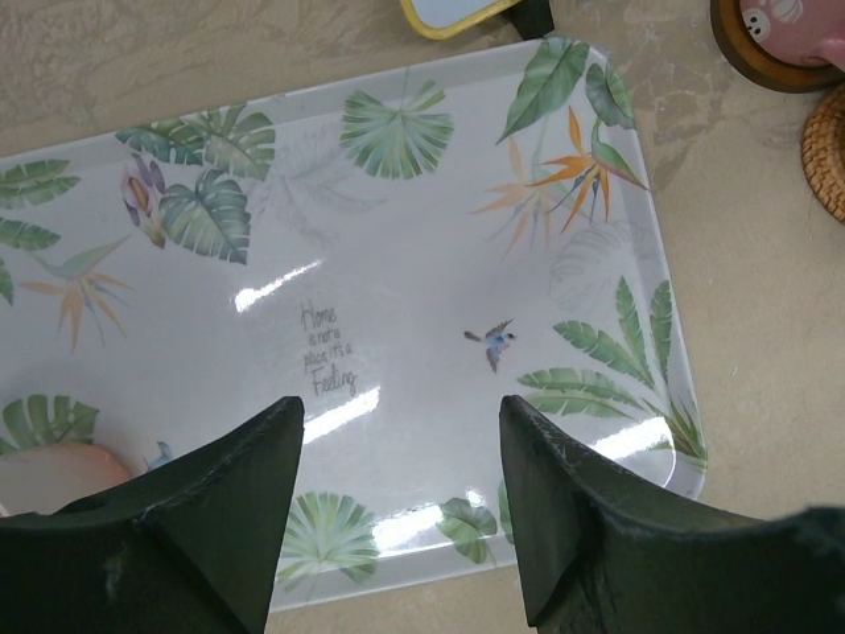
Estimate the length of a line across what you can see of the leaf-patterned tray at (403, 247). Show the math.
Real span ≈ 31.1 cm
Opposite edges: (278, 96), (382, 587)
Span in pixels = √((382 - 278)² + (587 - 96)²) = 502 px
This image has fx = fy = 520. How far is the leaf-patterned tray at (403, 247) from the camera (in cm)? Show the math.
Distance from the camera = focal length × real span / span in pixels = 520 × 31.1 / 502 = 32.2 cm
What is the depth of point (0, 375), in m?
0.329
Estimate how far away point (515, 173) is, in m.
0.323
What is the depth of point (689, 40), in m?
0.327
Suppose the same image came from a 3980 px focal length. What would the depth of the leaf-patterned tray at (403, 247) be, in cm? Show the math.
Distance from the camera = focal length × real span / span in pixels = 3980 × 31.1 / 502 = 246.6 cm
